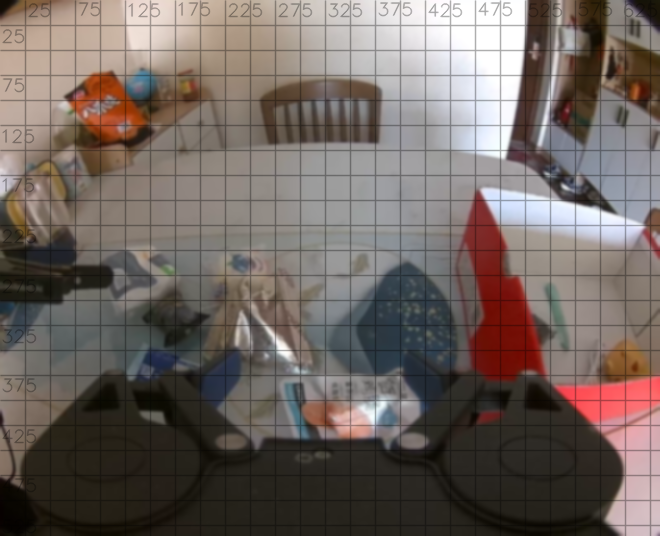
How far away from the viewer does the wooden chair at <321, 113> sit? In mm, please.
1090

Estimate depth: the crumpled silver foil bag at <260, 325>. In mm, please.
256

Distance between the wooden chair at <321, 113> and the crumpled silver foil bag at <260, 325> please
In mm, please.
1092

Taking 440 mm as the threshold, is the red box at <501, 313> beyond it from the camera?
no

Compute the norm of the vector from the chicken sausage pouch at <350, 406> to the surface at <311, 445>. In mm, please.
188

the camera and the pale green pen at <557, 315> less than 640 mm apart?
yes

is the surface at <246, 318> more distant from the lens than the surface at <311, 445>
yes

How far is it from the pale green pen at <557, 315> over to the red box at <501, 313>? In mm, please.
155

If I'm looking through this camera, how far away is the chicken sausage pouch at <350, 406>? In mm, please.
229

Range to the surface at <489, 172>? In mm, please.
511

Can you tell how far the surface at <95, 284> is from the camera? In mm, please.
196

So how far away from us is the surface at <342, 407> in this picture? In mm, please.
229

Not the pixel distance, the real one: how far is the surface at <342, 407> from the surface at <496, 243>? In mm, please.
184

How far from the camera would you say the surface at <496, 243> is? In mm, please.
225

